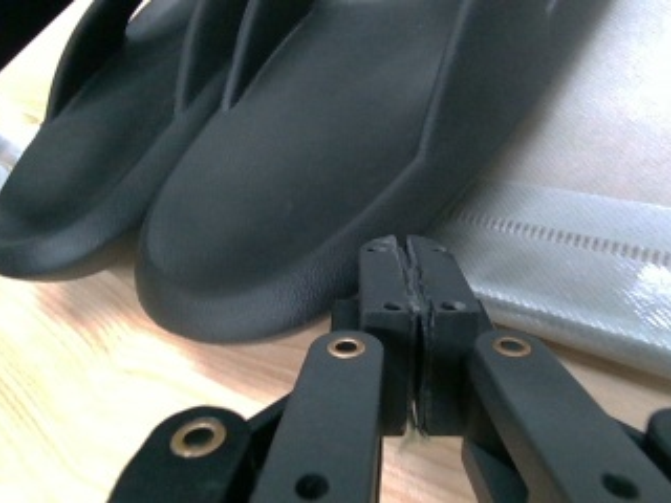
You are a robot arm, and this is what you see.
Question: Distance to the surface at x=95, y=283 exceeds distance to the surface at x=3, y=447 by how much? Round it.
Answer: 0.03 meters

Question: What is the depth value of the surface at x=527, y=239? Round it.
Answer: 0.12 meters

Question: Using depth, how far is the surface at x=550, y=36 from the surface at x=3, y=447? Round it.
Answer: 0.22 meters

